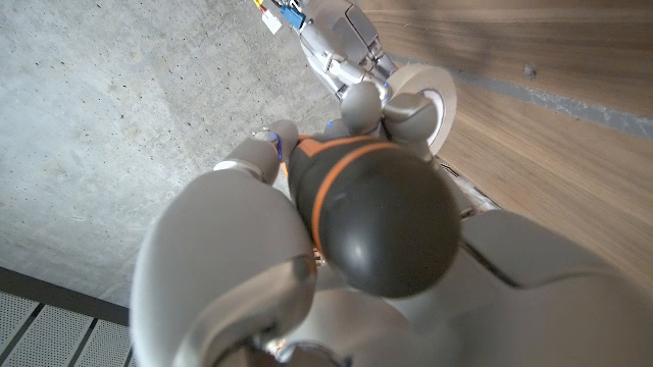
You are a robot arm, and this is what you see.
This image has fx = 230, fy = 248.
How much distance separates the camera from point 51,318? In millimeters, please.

912mm.

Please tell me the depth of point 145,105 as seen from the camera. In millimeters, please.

709mm.

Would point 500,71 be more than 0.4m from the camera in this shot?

No.

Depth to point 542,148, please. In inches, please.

10.7in.

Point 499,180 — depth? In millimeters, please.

396mm.

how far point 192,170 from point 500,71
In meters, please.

0.908m.

